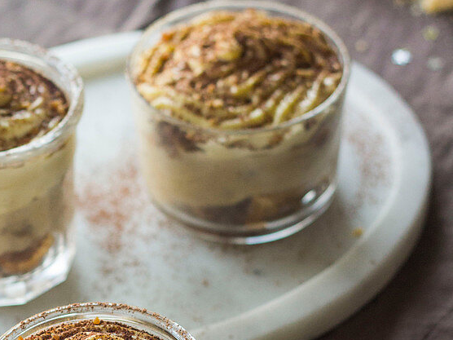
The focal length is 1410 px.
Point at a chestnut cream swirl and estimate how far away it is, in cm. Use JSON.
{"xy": [238, 69], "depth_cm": 55.2}
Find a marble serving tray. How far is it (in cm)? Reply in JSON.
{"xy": [149, 243], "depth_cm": 58.3}
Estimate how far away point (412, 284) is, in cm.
56.5
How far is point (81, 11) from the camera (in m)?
0.706
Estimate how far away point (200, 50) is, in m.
0.563
